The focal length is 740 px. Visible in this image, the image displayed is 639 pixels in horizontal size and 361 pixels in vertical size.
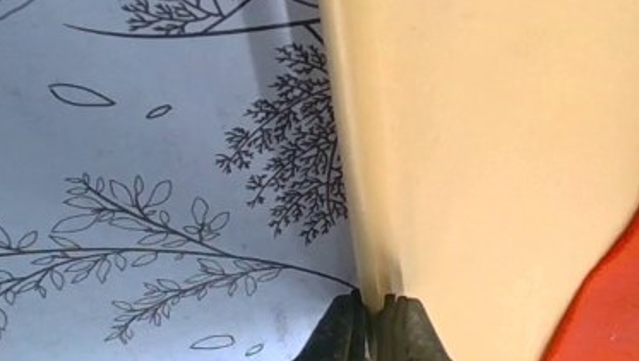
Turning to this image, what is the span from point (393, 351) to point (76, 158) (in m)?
0.06

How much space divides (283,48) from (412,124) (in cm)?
2.7

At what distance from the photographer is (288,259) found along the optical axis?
14.2 centimetres

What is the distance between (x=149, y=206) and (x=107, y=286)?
0.061 feet

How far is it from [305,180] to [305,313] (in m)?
0.03

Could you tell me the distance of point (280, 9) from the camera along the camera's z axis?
113 mm

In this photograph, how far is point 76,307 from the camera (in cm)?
13.4

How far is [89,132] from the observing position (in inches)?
4.56

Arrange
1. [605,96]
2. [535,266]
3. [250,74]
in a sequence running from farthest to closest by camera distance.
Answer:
[535,266] → [605,96] → [250,74]

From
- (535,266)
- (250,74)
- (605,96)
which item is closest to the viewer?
(250,74)

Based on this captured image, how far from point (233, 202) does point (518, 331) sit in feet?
0.27

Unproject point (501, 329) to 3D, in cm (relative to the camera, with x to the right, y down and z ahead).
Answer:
(4.3, 3.5, 16.9)

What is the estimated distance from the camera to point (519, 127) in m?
0.14

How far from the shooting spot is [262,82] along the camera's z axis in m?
0.12

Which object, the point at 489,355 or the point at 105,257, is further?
the point at 489,355

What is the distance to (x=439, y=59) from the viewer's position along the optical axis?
0.12 metres

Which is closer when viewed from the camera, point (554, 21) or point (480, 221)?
point (554, 21)

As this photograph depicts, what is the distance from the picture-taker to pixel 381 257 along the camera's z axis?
0.462 feet

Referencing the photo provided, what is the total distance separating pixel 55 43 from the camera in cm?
10.7

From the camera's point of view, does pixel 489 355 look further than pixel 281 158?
Yes

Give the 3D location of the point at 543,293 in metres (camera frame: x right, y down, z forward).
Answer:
(0.052, 0.026, 0.166)

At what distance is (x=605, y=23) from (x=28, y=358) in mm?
121

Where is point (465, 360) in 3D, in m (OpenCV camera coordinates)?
(0.035, 0.043, 0.171)
